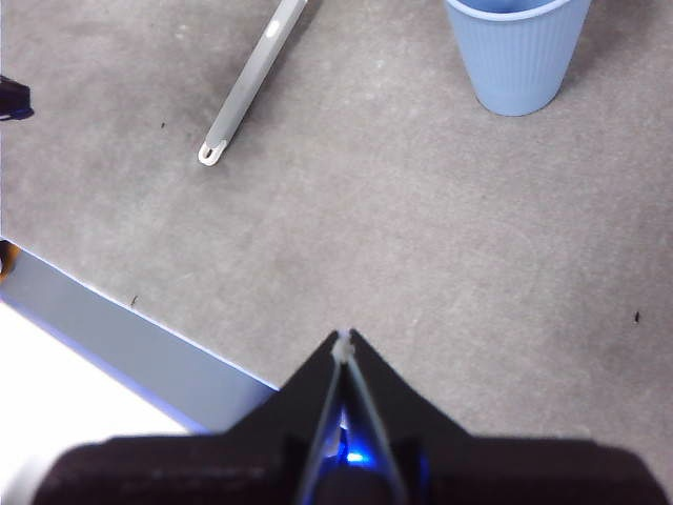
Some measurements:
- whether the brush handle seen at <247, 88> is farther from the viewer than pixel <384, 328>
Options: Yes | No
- Yes
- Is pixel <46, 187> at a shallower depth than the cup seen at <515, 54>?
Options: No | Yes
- No
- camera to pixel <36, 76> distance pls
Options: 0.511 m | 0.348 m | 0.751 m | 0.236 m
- 0.511 m
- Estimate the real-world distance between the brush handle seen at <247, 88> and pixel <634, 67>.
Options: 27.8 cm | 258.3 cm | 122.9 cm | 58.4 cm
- 27.8 cm
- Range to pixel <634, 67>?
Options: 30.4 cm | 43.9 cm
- 30.4 cm
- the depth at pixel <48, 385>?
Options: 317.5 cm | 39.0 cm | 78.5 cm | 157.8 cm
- 39.0 cm
